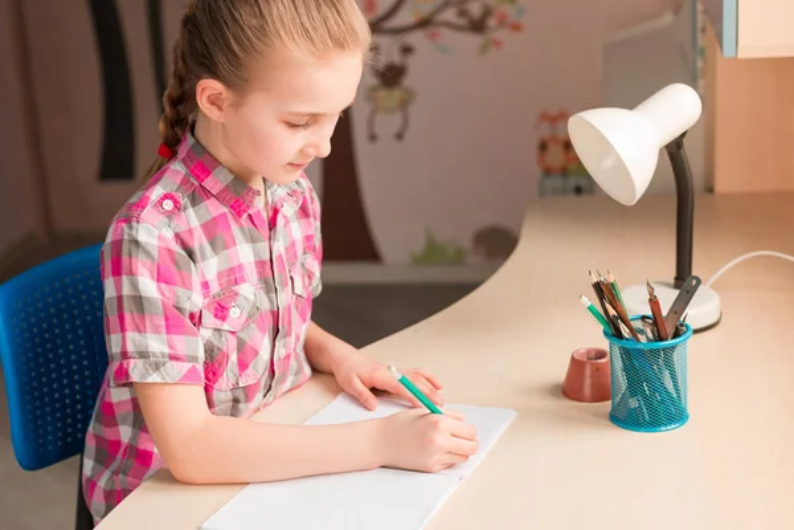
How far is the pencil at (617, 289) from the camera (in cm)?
120.0
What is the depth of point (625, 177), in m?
1.285
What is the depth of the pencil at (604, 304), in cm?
119.8
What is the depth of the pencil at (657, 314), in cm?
116.9
